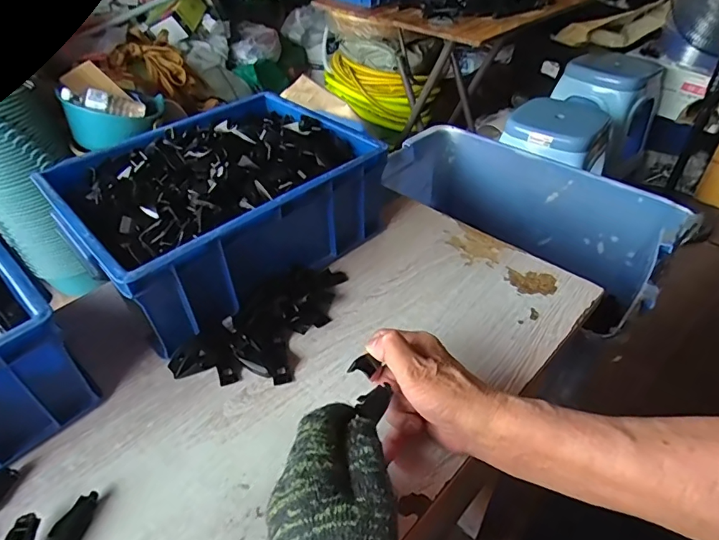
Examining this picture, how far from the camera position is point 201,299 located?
479 millimetres

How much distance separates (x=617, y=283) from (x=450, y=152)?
0.424 metres

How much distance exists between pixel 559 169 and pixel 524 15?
87.5 cm

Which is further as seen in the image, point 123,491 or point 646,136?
point 646,136

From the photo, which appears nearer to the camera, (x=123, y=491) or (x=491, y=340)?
(x=123, y=491)

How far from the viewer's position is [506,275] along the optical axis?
574 millimetres

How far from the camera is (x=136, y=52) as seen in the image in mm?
1829

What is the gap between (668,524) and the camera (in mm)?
323

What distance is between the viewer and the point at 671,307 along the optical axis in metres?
1.501

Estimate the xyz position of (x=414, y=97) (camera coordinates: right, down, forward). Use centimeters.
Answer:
(22.1, -68.9, 185.5)

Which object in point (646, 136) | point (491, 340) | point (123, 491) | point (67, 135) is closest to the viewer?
point (123, 491)

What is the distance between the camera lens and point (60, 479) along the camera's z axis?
0.403 metres

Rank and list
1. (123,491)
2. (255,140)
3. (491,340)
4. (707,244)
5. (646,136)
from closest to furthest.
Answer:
(123,491) → (491,340) → (255,140) → (707,244) → (646,136)

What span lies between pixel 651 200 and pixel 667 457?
0.603 metres

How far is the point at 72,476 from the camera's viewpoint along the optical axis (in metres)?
0.405

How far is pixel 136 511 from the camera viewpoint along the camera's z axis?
38.2cm

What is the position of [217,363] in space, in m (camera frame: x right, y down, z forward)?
(-0.146, 0.096, 0.476)

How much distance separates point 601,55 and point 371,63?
0.936 m

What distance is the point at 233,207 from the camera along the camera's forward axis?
49.7 cm

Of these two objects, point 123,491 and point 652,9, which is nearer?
point 123,491

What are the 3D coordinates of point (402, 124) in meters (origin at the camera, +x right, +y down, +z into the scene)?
(0.183, -0.624, 1.989)

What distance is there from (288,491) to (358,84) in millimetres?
1921

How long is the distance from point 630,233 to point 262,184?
0.678 m
